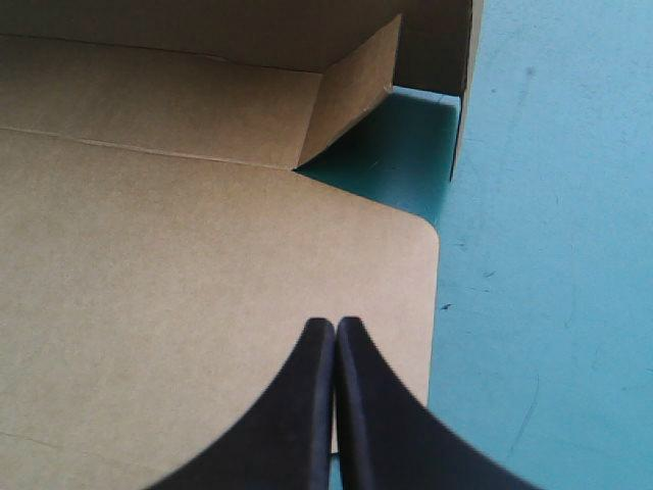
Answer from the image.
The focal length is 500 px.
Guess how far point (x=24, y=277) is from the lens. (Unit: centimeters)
Roughly 27.9 cm from the viewpoint.

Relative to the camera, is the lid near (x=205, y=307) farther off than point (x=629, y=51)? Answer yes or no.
No

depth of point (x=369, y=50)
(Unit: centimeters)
Its depth is about 31.0 cm.

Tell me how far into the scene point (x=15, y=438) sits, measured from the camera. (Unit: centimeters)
Depth: 23.2 cm.

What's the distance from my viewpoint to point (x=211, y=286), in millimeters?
Depth: 277 mm.

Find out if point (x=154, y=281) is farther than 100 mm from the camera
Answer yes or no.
Yes

